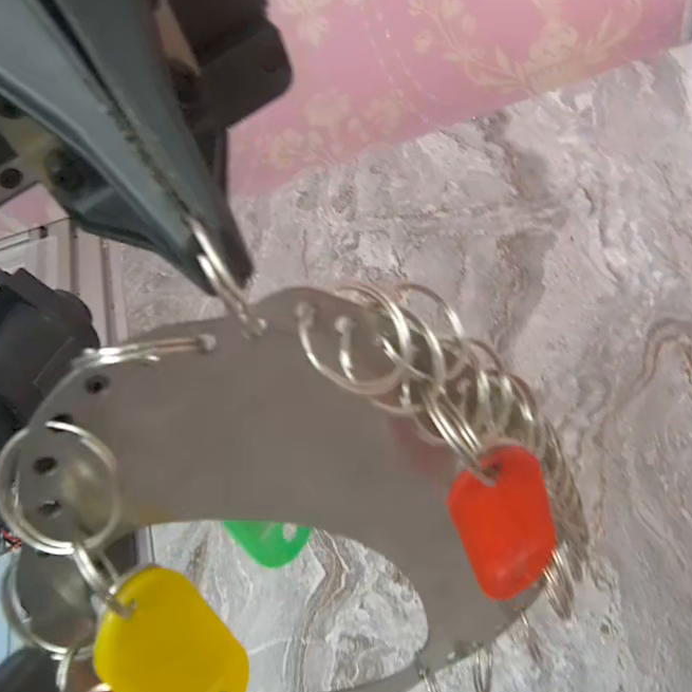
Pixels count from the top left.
Query: Measure how far the red tag seen at [502, 516] and the yellow tag seen at [171, 656] are from each other.
1) 1.5 in
2) 2.7 in
3) 0.9 in
4) 4.9 in
Result: 2
Query: Do you know how wide the red tag seen at [502, 516] is?
1) 1.5 in
2) 0.4 in
3) 0.8 in
4) 0.2 in
Result: 3
